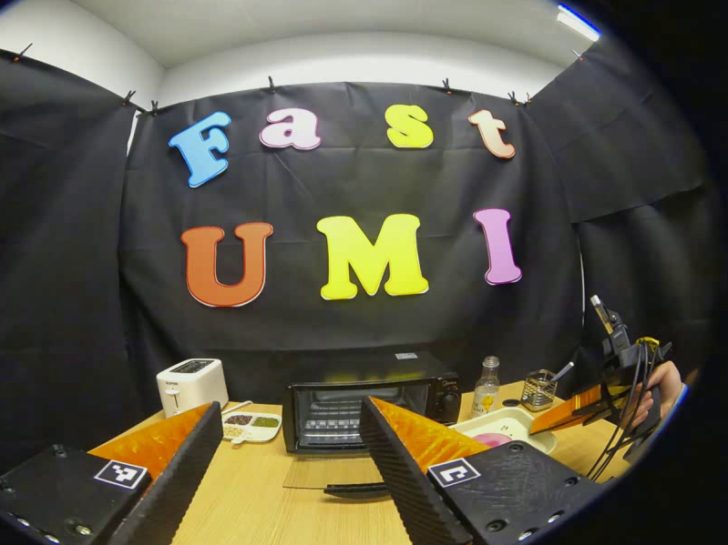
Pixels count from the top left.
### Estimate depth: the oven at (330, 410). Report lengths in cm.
About 62.4 cm.

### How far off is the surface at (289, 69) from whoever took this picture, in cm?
About 112.3 cm.

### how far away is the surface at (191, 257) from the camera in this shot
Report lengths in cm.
80.4 cm or so.

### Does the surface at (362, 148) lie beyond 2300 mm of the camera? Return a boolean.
False

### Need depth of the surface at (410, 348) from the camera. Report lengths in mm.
That's 854 mm.

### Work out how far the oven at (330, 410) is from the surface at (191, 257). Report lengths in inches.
About 26.4 in apart.

